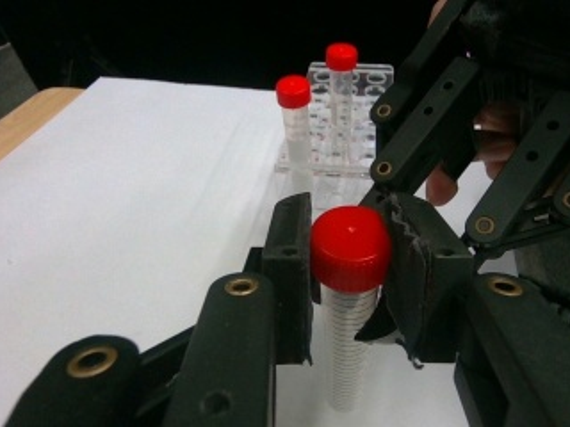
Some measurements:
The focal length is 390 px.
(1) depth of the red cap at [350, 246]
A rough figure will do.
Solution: 0.09 m
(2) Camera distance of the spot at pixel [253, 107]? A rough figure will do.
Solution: 0.46 m
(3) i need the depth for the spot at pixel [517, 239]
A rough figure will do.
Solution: 0.10 m
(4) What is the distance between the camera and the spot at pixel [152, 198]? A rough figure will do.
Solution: 0.36 m
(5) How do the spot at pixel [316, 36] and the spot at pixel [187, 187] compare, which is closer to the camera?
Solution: The spot at pixel [187, 187]
